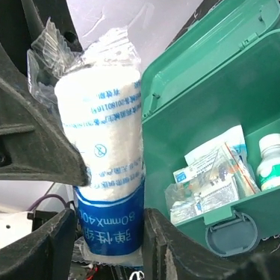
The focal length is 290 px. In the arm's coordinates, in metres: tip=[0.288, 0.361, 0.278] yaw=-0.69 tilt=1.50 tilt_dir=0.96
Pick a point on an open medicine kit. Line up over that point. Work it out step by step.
Open medicine kit: pixel (213, 80)
Going straight down, the gripper lands at: (107, 212)
Offset right in the picture ~ 0.019 m
Offset up in the picture ~ 0.200 m
Picture right, in the arm's axes = (cos(yaw), sin(yaw)) = (cos(-0.69), sin(-0.69)) = (0.771, -0.637)
Picture up, in the arm's axes = (-sin(yaw), cos(yaw)) = (0.637, 0.771)
Move = offset right * picture right + offset up * picture up = 0.019 * (0.771, -0.637) + 0.200 * (0.637, 0.771) = (0.142, 0.142) m
Target = tip + move = (0.288, 0.361) + (0.142, 0.142) = (0.430, 0.503) m
Length of the move = sqrt(0.142**2 + 0.142**2) = 0.201 m
Lined up to begin with (within 0.02 m)? 0.201 >= 0.02, so no
